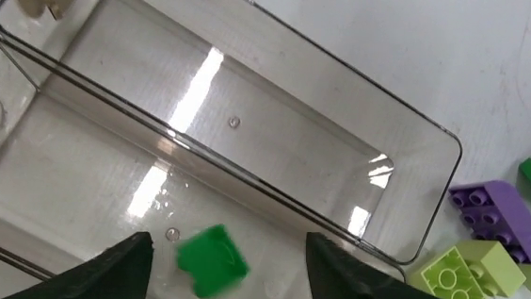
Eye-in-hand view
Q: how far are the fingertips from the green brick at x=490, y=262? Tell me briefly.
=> Distance is 7.2 inches.
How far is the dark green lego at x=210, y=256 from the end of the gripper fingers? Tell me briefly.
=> roughly 2.2 inches
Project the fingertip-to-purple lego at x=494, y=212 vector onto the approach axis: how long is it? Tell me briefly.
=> Still 2.4 inches.
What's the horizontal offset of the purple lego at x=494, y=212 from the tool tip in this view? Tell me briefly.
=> I'd say 6.8 inches right.
